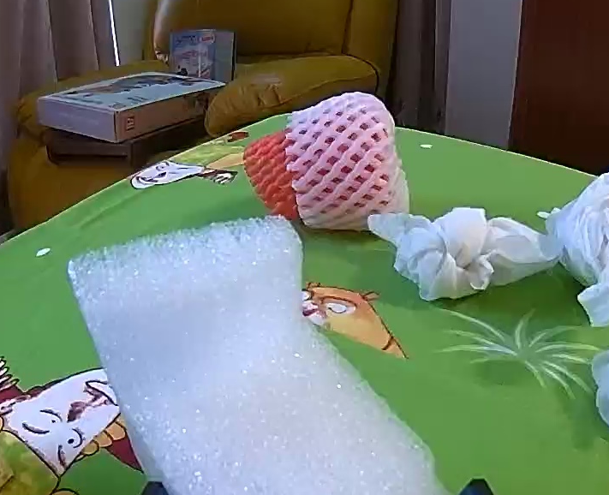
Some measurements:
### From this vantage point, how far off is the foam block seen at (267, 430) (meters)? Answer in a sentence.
It's roughly 0.104 m from the lens.

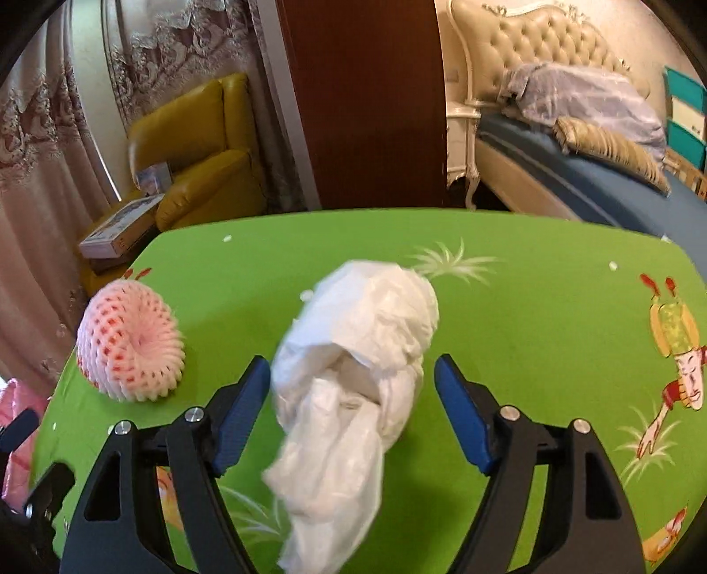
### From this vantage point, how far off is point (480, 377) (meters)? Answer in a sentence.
It's roughly 0.130 m from the lens.

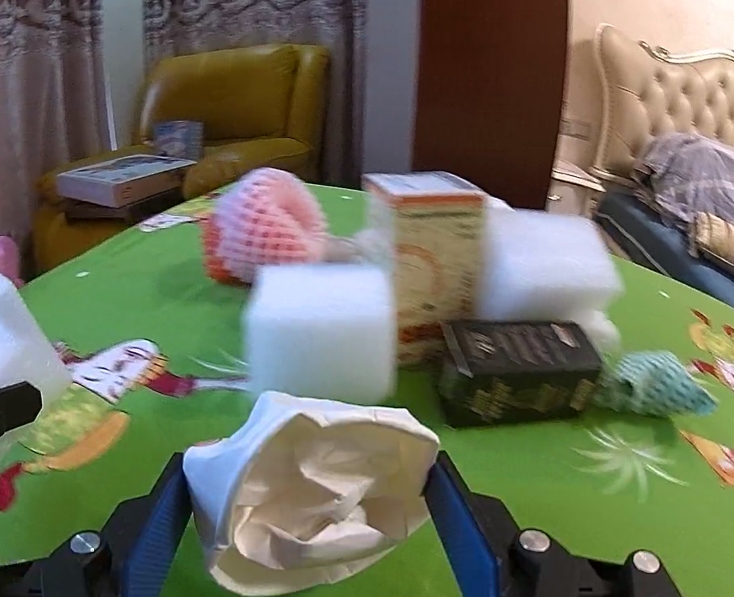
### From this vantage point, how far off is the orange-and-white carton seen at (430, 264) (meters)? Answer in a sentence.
It's roughly 0.209 m from the lens.

